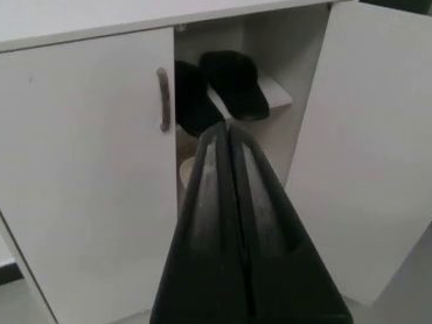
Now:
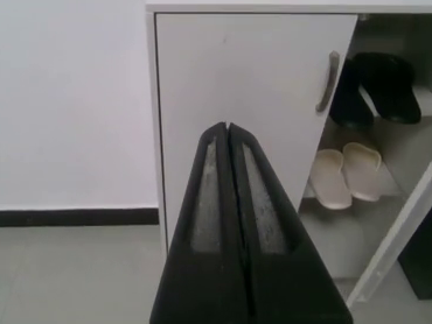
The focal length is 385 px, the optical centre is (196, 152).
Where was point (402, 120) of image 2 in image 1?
[253, 118]
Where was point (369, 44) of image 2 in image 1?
[210, 43]
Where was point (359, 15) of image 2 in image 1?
[174, 27]
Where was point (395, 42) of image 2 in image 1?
[237, 37]
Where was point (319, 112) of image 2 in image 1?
[164, 131]
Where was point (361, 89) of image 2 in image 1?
[210, 92]
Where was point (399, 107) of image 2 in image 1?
[250, 104]
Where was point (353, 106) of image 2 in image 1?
[204, 112]
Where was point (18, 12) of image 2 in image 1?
out of view
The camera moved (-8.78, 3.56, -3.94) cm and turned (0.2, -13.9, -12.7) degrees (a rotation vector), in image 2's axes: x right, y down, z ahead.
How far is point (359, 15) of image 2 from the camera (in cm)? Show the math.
In image 1: (174, 27)
Lens distortion: small
Without the rotation = (174, 27) rotated by (-0.2, 13.9, 12.7) degrees = (296, 34)
Shift in x = 296 - 359 = -63 px
Pixels from centre = 296 - 196 = 100 px
Depth = (focal length * move right - pixels from centre * move ahead) / shift = (385 * (-8.78) - 100 * (-3.94)) / (-63) = (-3380.3 - (-394)) / (-63) = -2986.3 / (-63) = 47.4 cm
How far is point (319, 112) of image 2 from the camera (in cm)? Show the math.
In image 1: (164, 131)
Lens distortion: small
Without the rotation = (164, 131) rotated by (-0.2, 13.9, 12.7) degrees = (263, 136)
Shift in x = 263 - 319 = -56 px
Pixels from centre = 263 - 196 = 67 px
Depth = (focal length * move right - pixels from centre * move ahead) / shift = (385 * (-8.78) - 67 * (-3.94)) / (-56) = (-3380.3 - (-263.98)) / (-56) = -3116.32 / (-56) = 55.6 cm
